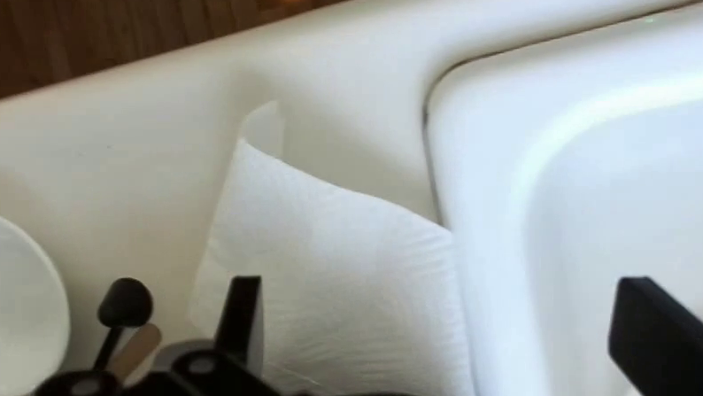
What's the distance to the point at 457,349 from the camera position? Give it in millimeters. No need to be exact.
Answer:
373 millimeters
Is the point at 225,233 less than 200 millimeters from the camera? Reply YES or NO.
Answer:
NO
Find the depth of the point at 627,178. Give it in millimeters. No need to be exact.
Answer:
353 millimeters
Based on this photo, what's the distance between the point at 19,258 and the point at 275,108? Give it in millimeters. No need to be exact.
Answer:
222 millimeters
